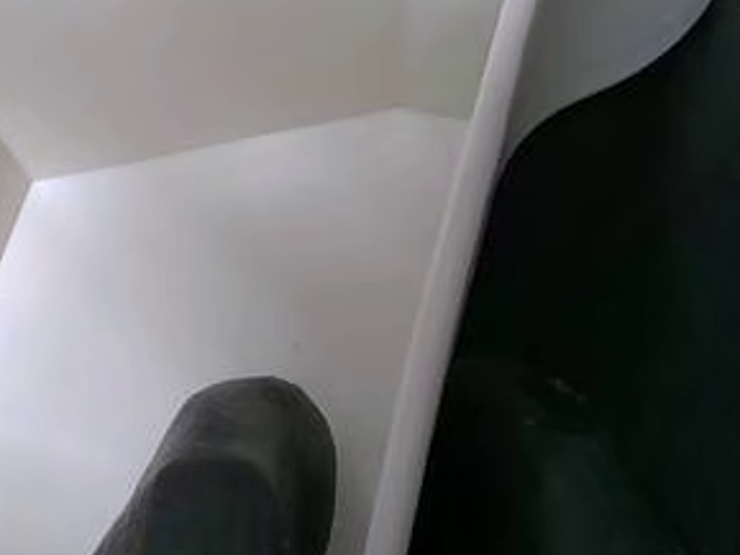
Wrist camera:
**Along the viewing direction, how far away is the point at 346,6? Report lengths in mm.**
109 mm.

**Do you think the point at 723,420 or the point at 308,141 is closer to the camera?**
The point at 723,420.

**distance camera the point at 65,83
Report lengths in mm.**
119 mm.

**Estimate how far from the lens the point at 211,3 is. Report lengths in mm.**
107 mm.

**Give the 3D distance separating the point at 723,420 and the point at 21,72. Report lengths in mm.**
84 mm.

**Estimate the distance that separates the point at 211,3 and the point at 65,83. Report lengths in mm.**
23 mm.

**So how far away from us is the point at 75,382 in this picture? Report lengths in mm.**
116 mm.

